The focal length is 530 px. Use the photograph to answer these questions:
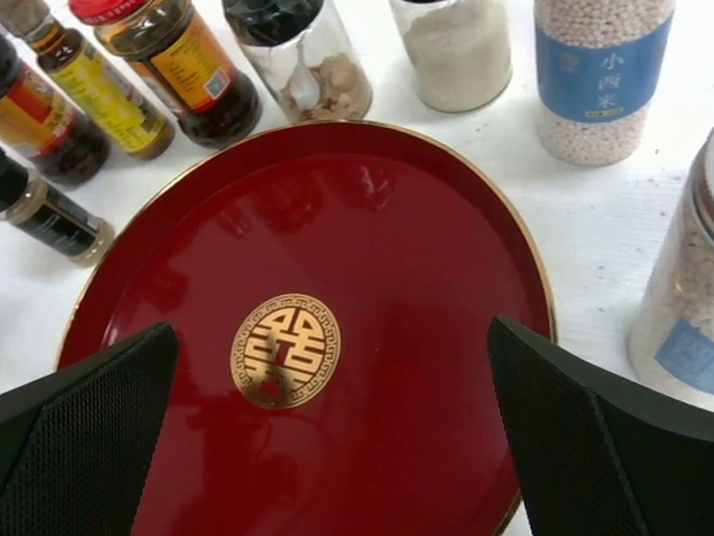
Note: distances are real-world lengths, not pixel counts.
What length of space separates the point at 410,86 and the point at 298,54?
0.312 ft

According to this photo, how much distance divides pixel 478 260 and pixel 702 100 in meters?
0.157

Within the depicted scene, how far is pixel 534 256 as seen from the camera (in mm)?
263

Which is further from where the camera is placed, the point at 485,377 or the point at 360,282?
the point at 360,282

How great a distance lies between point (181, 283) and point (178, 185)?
70mm

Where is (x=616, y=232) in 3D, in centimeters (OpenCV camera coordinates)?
(13.8, -1.9, 28.3)

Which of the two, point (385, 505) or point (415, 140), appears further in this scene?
point (415, 140)

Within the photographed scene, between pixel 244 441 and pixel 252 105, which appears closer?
pixel 244 441

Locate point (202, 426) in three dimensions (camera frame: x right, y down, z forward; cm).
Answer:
(-9.1, 9.3, 30.9)

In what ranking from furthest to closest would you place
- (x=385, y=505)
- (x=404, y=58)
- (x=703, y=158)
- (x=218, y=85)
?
(x=404, y=58) → (x=218, y=85) → (x=385, y=505) → (x=703, y=158)

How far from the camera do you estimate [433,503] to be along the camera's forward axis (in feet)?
0.829

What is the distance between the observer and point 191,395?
1.051ft

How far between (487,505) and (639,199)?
178 mm

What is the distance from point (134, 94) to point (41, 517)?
0.372 m

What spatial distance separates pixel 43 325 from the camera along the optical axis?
0.391 m

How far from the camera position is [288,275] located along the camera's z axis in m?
0.335

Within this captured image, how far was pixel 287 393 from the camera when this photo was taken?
0.301 meters

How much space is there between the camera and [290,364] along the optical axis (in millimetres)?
308

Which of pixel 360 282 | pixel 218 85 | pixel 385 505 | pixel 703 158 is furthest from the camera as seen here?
pixel 218 85

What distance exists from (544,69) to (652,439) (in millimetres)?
233

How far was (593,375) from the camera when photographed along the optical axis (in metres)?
0.100

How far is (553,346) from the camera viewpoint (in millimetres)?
119

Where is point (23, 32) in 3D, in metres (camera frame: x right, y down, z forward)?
(-0.210, -0.148, 0.325)
